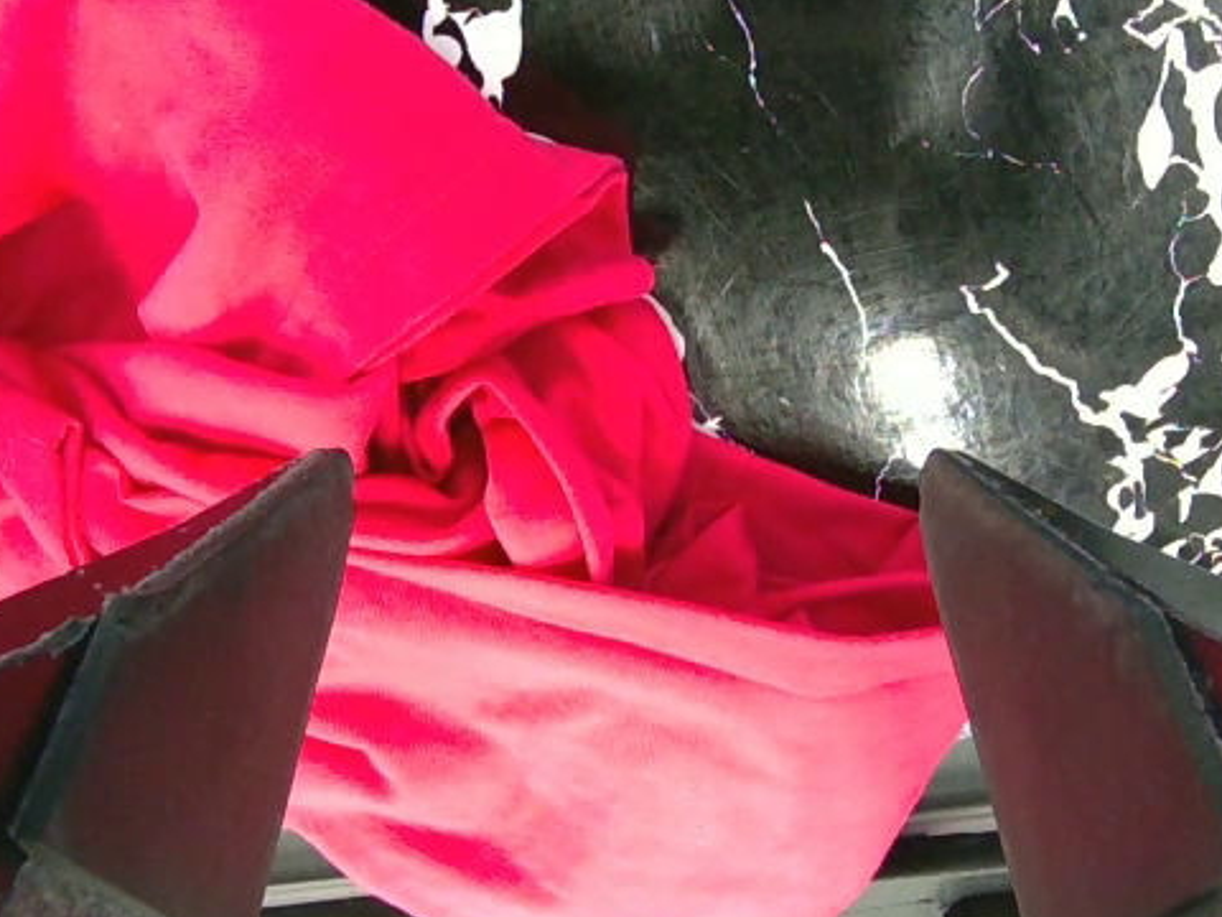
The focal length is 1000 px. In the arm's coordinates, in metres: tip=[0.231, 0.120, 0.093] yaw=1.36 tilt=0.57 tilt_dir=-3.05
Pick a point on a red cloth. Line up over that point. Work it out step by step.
Red cloth: pixel (637, 691)
Going straight down, the gripper lands at: (704, 314)
Error right in the picture ≈ -0.007 m
Error up in the picture ≈ -0.068 m
Picture right, in the arm's axes = (cos(yaw), sin(yaw)) = (cos(1.36), sin(1.36)) = (0.209, 0.978)
Picture up, in the arm's axes = (-sin(yaw), cos(yaw)) = (-0.978, 0.209)
Move = error right * picture right + error up * picture up = -0.007 * (0.209, 0.978) + (-0.068) * (-0.978, 0.209) = (0.065, -0.021) m
Target = tip + move = (0.231, 0.120) + (0.065, -0.021) = (0.296, 0.099) m
Distance to move = sqrt(0.065^2 + (-0.021)^2) = 0.068 m
Lined up before the move (within 0.02 m)? 0.068 >= 0.02, so no
